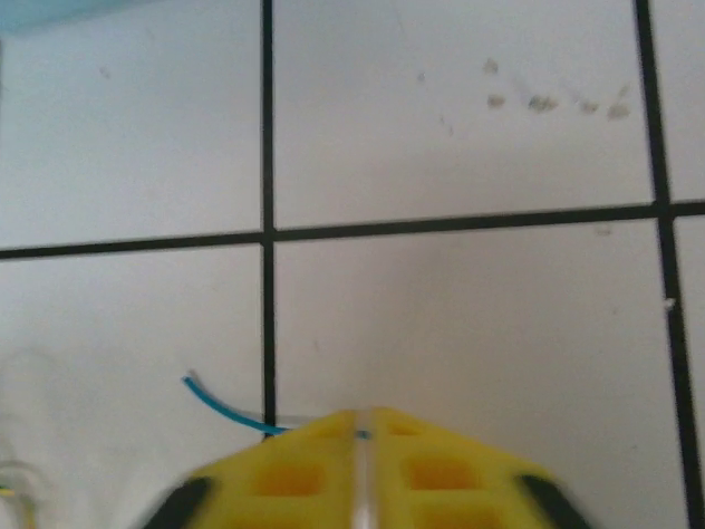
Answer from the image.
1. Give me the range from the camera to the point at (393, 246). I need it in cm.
11.6 cm
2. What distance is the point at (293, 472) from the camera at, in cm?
7.2 cm
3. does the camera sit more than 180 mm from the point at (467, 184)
no
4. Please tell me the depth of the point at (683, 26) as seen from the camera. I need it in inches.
4.2 in
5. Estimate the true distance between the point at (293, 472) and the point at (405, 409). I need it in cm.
4.6 cm
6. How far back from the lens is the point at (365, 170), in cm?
12.0 cm
